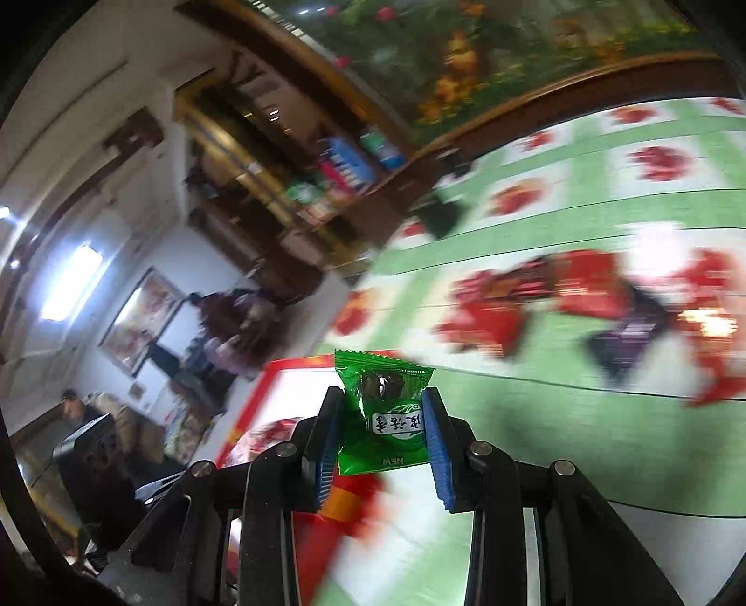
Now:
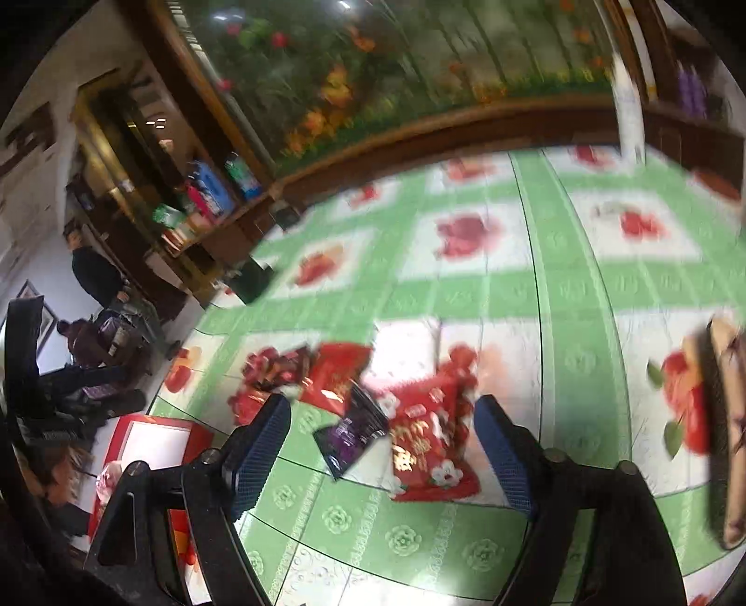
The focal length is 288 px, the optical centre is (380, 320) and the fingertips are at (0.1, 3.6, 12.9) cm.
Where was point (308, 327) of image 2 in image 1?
[528, 246]
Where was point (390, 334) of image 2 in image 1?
[644, 235]
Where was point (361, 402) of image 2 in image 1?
[640, 298]
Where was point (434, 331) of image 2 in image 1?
[678, 235]
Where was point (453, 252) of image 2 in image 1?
[658, 175]
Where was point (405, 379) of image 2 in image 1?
[678, 270]
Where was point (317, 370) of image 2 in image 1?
[573, 275]
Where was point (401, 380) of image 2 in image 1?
[675, 271]
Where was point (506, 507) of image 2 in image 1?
out of view
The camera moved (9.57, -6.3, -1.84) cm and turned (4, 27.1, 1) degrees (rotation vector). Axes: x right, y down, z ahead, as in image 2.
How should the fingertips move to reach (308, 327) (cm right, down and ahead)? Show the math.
Same point in image 1: (528, 246)
Lens distortion: too large to triangulate
Estimated depth ≈ 31.1 cm
Right of the camera ≈ -8.0 cm
Down from the camera ≈ 0.7 cm
From the fingertips = (right, down, depth) - fingertips = (-8.0, 0.7, 31.1) - (0.1, 3.6, 12.9) = (-8.1, -2.9, 18.2) cm
Would closing now pinch that exact spot? no
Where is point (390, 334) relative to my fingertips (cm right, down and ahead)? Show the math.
Same point in image 1: (644, 235)
Lens distortion: too large to triangulate
Estimated depth ≈ 22.1 cm
Right of the camera = (x - centre x) · depth / focal length = (390 - 380) · 22.1 / 288 = 0.8 cm
Down from the camera = (y - centre y) · depth / focal length = (334 - 320) · 22.1 / 288 = 1.1 cm
From the fingertips = (right, down, depth) - fingertips = (0.8, 1.1, 22.1) - (0.1, 3.6, 12.9) = (0.7, -2.5, 9.2) cm
Would closing now pinch that exact spot? no
